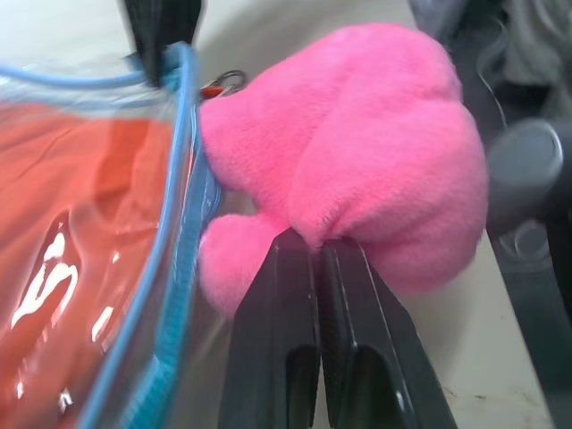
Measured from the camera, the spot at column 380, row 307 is 2.6 inches away.
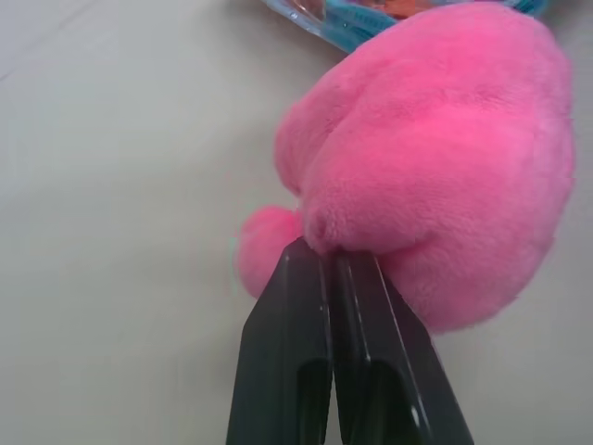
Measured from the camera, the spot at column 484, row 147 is 2.9 inches away.
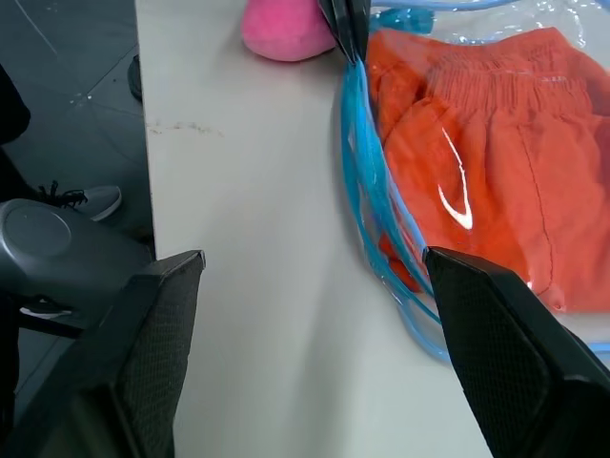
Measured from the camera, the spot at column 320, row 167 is 8.7 inches away.
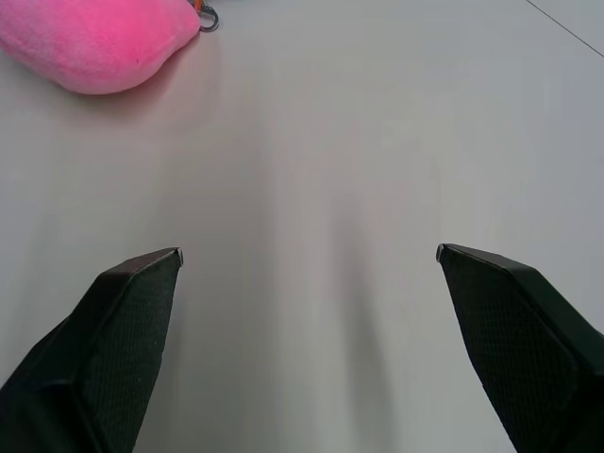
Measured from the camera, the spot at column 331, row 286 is 6.4 inches away.
